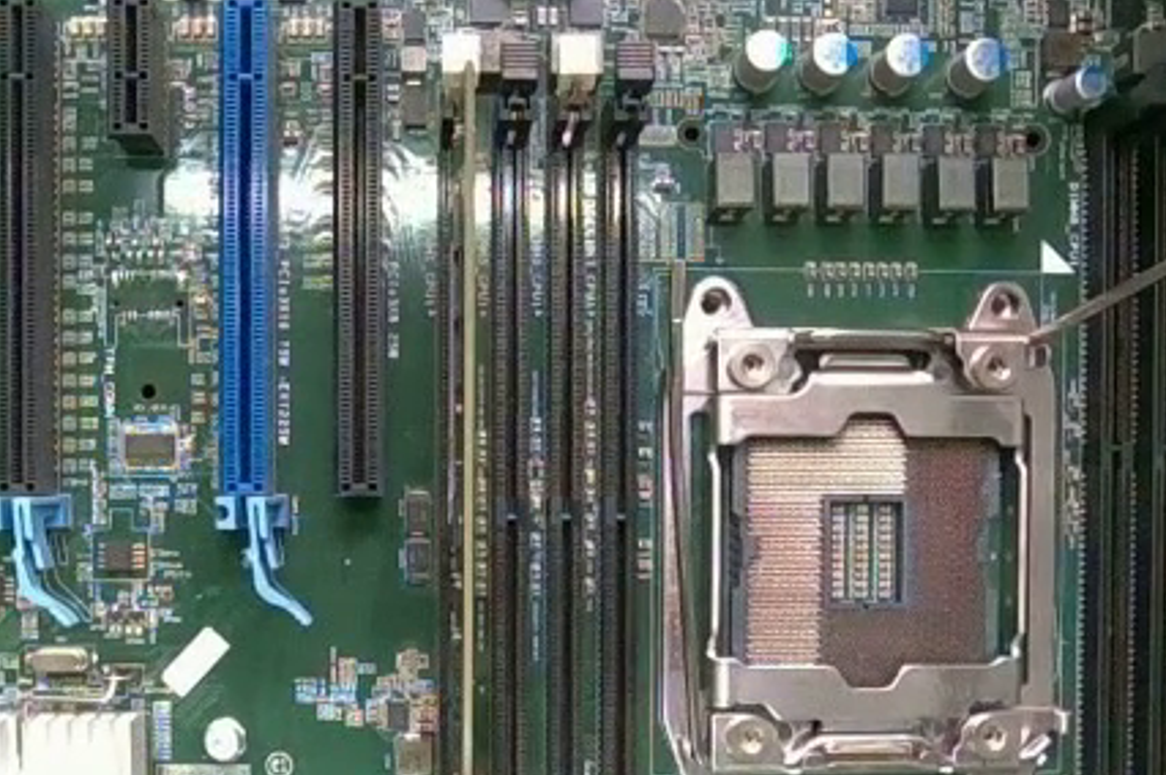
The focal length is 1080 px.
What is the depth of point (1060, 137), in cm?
20.5
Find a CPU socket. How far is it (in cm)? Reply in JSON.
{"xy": [858, 476], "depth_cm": 20.2}
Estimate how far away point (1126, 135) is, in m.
0.200
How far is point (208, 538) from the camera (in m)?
0.202
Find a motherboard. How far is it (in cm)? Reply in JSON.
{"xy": [634, 536], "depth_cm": 20.1}
